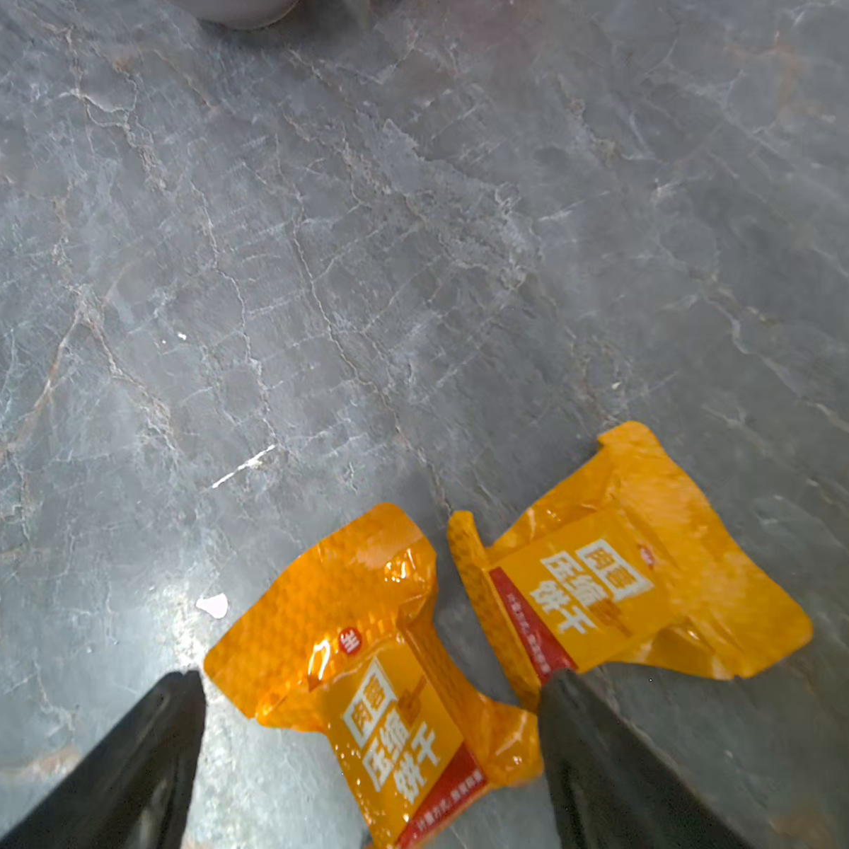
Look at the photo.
Query: The packet located at (x=621, y=576) sideways from the fingers: how far?
a: left 6.7cm
b: right 6.7cm
Result: b
Query: Along the approach axis only, how far from the fingertips to the packet located at (x=621, y=576)?
a: 7.2cm
b: 3.5cm
Result: b
